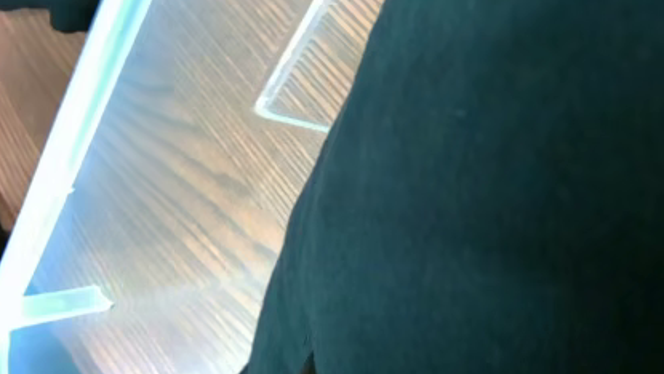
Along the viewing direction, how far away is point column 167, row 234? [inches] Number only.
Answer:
11.9
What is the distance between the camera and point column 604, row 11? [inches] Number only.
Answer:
2.3
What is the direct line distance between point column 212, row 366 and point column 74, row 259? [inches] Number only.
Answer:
5.4
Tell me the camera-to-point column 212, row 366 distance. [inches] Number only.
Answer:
11.4
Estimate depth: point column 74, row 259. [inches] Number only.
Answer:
14.2
